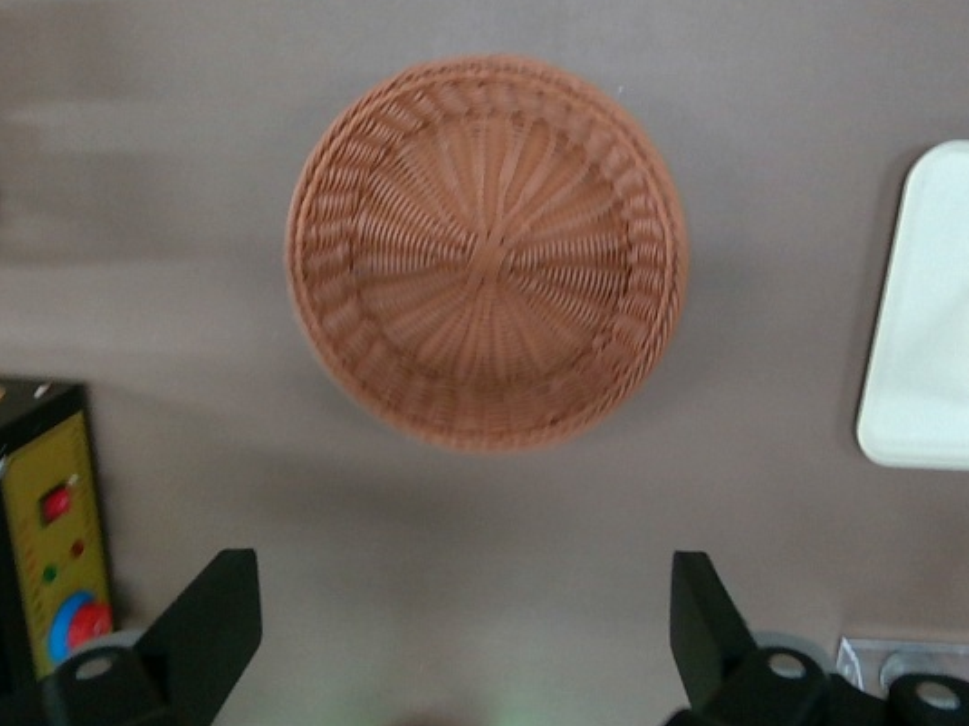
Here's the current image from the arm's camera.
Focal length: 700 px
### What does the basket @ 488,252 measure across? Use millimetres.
291 millimetres

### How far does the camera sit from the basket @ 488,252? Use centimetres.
55.4 centimetres

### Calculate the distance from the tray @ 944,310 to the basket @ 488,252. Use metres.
0.370 metres

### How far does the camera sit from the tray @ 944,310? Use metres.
0.563 metres

